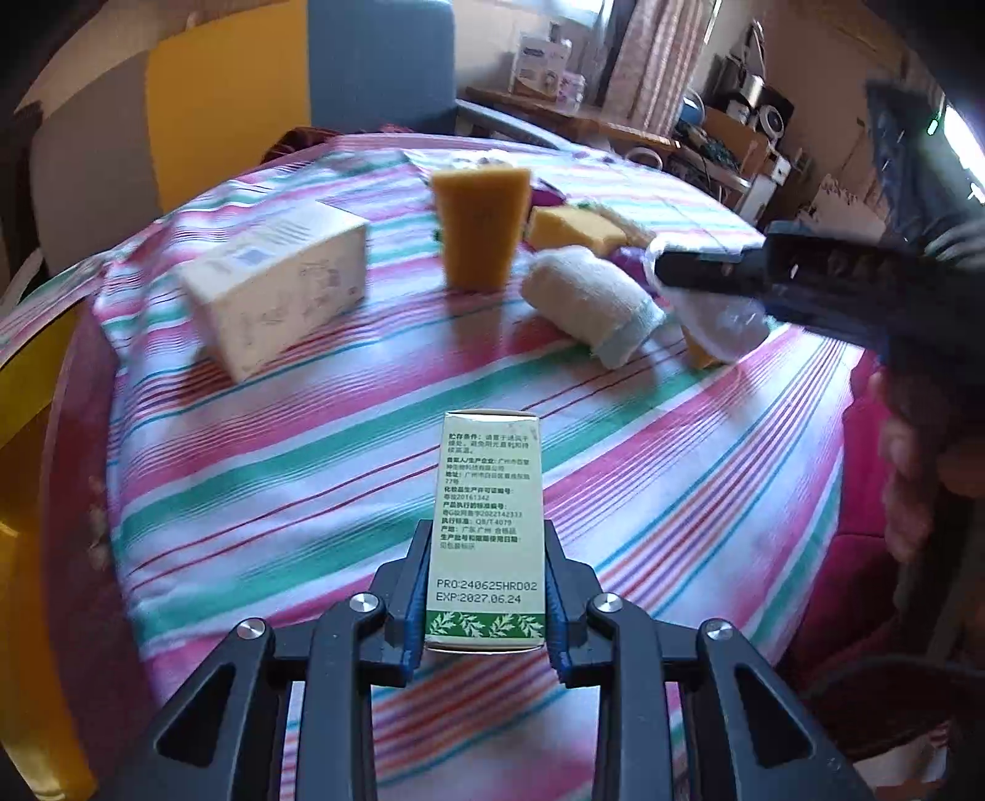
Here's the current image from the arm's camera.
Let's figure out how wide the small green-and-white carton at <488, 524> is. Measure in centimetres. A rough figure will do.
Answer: 3
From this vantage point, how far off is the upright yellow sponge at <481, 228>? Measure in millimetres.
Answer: 190
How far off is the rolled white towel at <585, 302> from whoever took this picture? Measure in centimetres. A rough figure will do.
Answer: 18
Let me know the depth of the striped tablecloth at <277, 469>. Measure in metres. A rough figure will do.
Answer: 0.14
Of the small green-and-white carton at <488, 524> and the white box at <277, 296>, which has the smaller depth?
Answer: small green-and-white carton
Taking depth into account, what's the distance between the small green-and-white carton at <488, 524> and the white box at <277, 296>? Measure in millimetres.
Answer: 140
